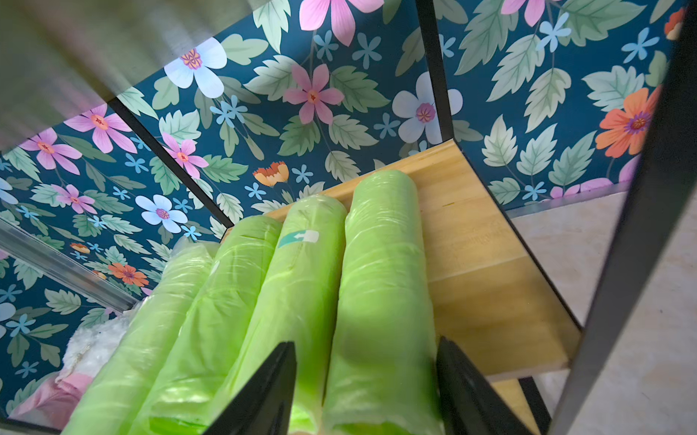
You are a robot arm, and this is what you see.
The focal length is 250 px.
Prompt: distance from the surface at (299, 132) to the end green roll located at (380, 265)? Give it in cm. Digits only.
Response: 28.5

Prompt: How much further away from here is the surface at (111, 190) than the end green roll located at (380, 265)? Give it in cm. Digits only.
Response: 34.0

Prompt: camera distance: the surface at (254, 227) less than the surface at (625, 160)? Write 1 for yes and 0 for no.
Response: 1

